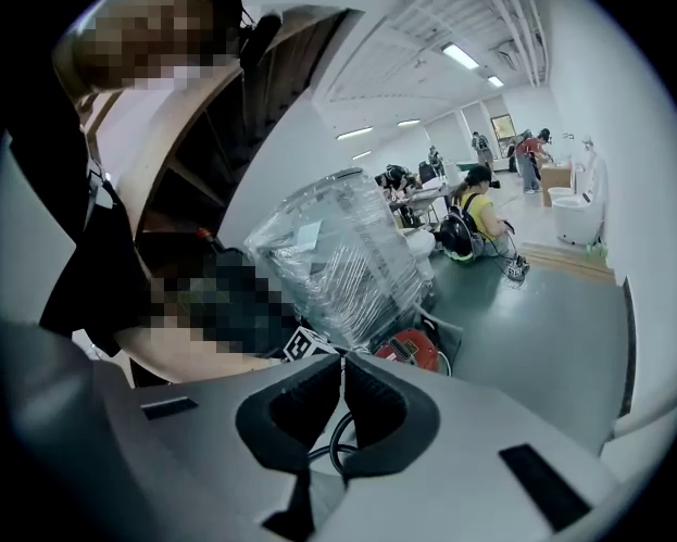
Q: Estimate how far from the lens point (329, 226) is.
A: About 642mm
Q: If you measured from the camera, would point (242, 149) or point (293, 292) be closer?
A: Point (293, 292)
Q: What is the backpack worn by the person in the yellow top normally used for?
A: Carrying belongings on the back
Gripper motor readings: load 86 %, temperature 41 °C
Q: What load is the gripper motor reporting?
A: 86 %
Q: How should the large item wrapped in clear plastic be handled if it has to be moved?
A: Get a firm grip on it with both hands or a helper, since the plastic wrap may be slippery.
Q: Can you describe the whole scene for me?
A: This is a wide, round view of an indoor room with white walls, a grey-green floor and ceiling lights. A dark gripper is at the bottom, with a plastic-wrapped item and a curved staircase beyond it. Several people are further back, some of them near tables, and one in a yellow top is low to the floor.
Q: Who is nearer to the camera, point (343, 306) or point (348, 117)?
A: Point (343, 306)
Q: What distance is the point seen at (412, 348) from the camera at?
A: About 547mm
